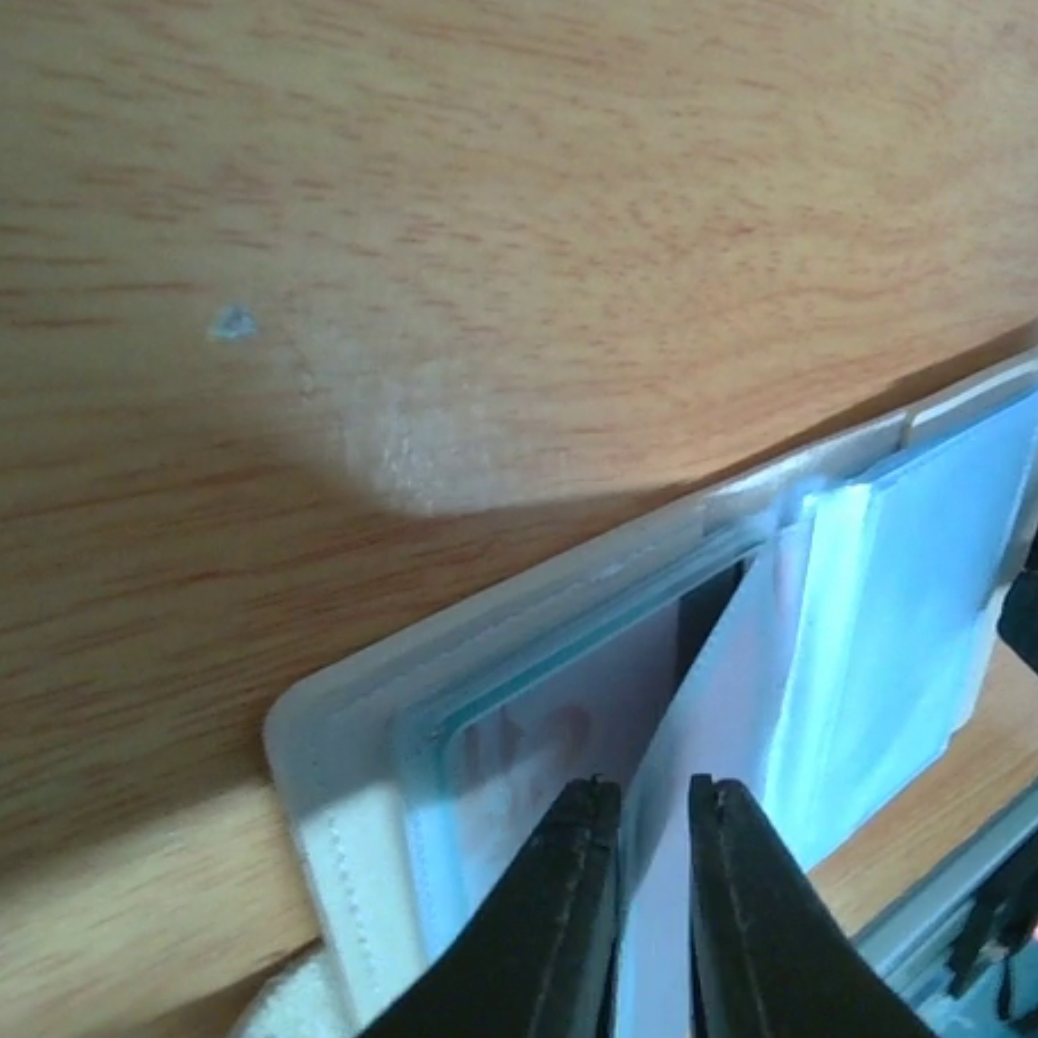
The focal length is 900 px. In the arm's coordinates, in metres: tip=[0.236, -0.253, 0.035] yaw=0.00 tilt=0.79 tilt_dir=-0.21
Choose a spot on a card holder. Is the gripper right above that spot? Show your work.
Card holder: at (375, 740)
Spot straight below the gripper: (539, 724)
Offset right in the picture ~ -0.019 m
Offset up in the picture ~ 0.010 m
Picture right, in the arm's axes = (cos(yaw), sin(yaw)) = (cos(0.00), sin(0.00)) = (1.000, 0.000)
Picture up, in the arm's axes = (-sin(yaw), cos(yaw)) = (0.000, 1.000)
Move = offset right * picture right + offset up * picture up = -0.019 * (1.000, 0.000) + 0.010 * (0.000, 1.000) = (-0.019, 0.010) m
Goal = tip + move = (0.236, -0.253) + (-0.019, 0.010) = (0.217, -0.243) m
Distance to move = sqrt((-0.019)**2 + 0.010**2) = 0.021 m
Lined up (within 0.02 m)? 0.021 >= 0.02, so no
